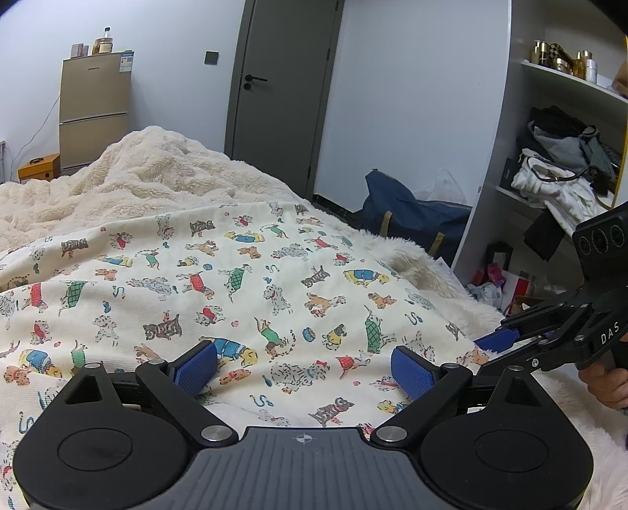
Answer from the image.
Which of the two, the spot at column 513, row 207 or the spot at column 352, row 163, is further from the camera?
The spot at column 352, row 163.
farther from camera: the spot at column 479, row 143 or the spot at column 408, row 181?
The spot at column 408, row 181.
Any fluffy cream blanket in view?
Yes.
